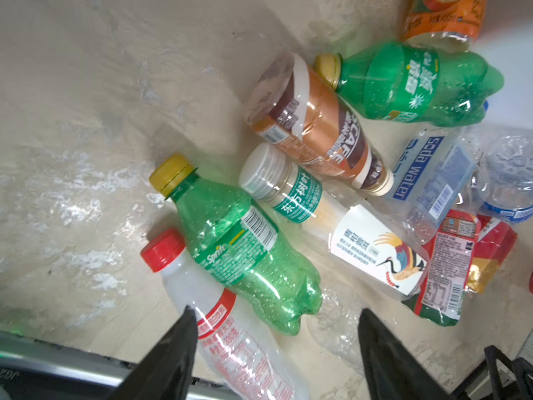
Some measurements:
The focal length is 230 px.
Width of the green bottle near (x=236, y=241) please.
5.5 centimeters wide.
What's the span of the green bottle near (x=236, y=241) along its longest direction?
Probably 14.6 centimeters.
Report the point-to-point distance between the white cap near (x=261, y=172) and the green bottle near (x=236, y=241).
About 4.9 centimeters.
